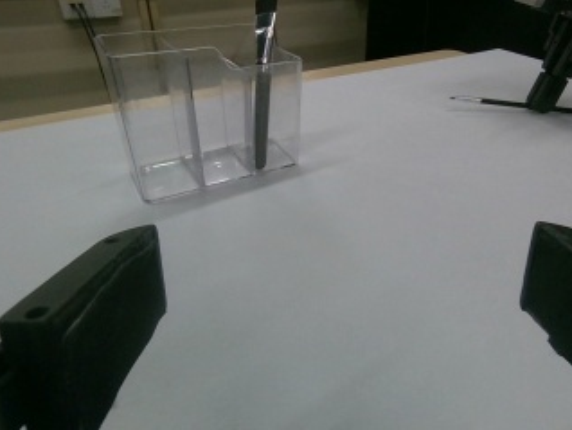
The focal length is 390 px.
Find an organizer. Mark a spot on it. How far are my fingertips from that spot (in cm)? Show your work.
Where the fingertips would meet: pixel (340, 236), depth ≈ 11.2 cm
Organizer: pixel (186, 85), depth ≈ 24.1 cm
Ahead = object depth − fingertip depth = 24.1 − 11.2 = 12.9 cm
Right of the fingertips ≈ -8.3 cm
Down from the fingertips ≈ -8.6 cm
Total distance = √(ahead² + right² + down²) = √(12.9² + (-8.3)² + (-8.6)²) = 17.6 cm
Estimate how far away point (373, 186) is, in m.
0.303
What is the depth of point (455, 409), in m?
0.163
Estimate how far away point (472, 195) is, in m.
0.298
